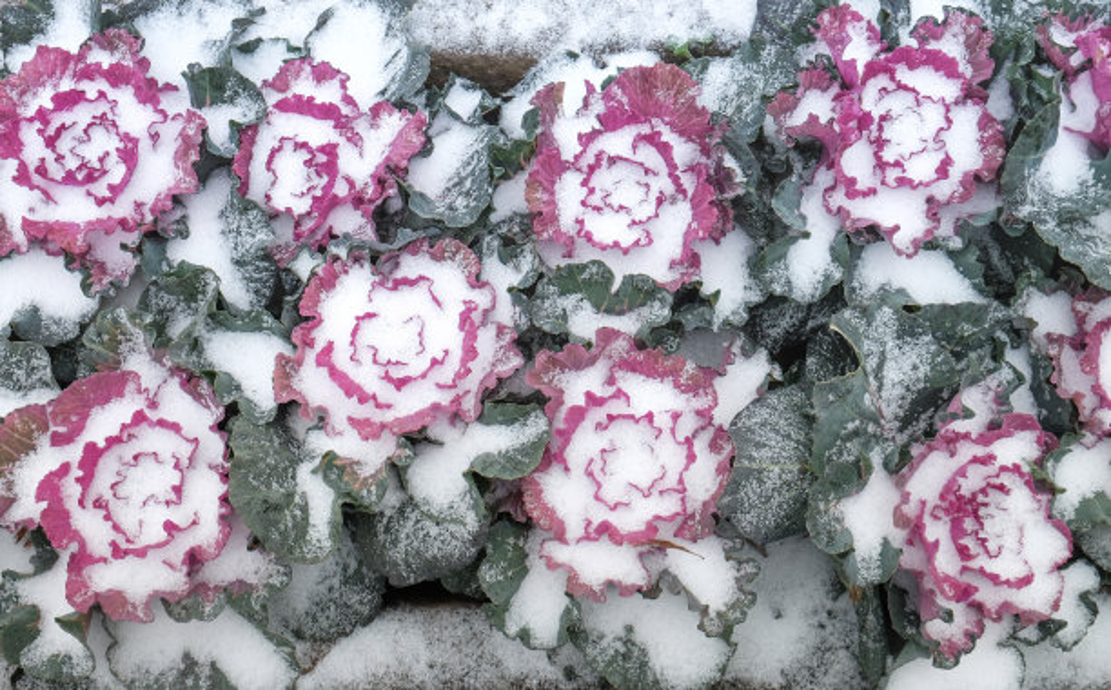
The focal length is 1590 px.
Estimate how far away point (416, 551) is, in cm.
118.4
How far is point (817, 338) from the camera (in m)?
1.238
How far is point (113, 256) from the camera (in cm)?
122.5
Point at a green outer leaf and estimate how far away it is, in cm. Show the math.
Location: (770, 467)
Edge pixels: (759, 542), (783, 389)
Size in the image = √((783 - 759)² + (542 - 389)²) = 155 px
Physical size ≈ 11.5 cm
Distance from the camera = focal length · physical size / size in the image = 1590 · 11.5 / 155 = 118.0 cm
